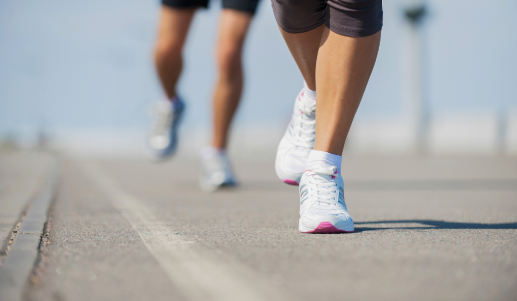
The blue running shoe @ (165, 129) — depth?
around 2.4 metres

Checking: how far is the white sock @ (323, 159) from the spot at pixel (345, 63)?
around 0.2 metres

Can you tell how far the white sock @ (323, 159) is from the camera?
around 1.4 metres

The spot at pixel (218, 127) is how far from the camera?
around 2.4 metres

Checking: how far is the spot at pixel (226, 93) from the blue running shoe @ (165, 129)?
around 0.2 metres

